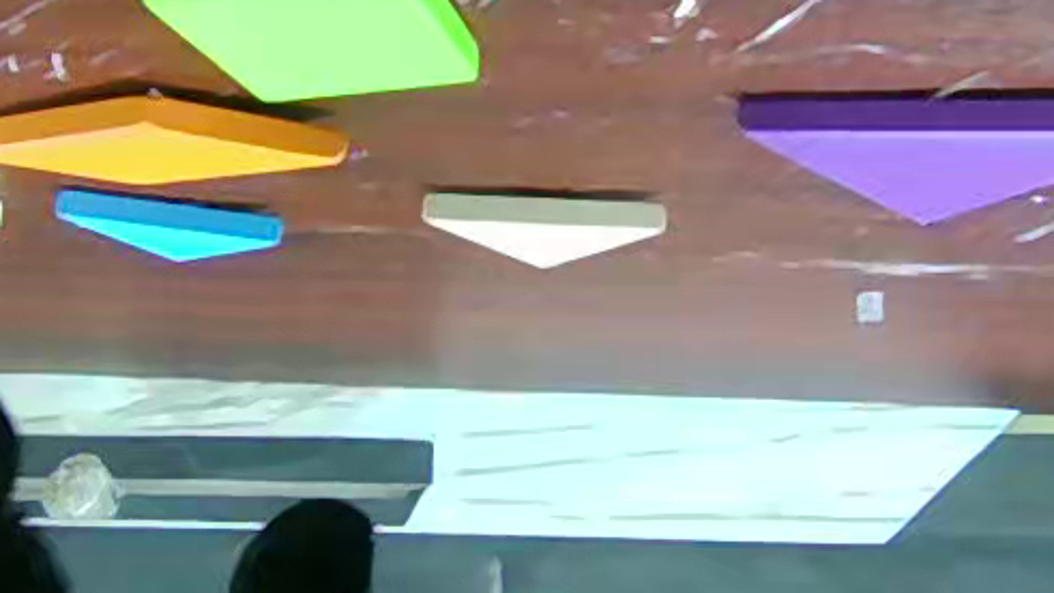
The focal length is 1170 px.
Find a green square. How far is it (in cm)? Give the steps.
Location: (323, 16)
Edge pixels: (176, 31), (451, 3)
Span in pixels = √((451 - 176)² + (31 - 3)²) = 276 px
Real span ≈ 5.1 cm
Depth = focal length · real span / span in pixels = 1170 · 5.1 / 276 = 21.6 cm
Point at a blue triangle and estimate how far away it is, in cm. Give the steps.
Location: (189, 230)
Edge pixels: (57, 215), (274, 244)
Span in pixels = √((274 - 57)² + (244 - 215)²) = 219 px
Real span ≈ 6.2 cm
Depth = focal length · real span / span in pixels = 1170 · 6.2 / 219 = 33.1 cm
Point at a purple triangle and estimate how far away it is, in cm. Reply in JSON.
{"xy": [932, 155], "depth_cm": 26.1}
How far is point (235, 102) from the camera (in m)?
0.27
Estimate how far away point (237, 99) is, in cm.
27.0
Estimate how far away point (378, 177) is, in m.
0.31
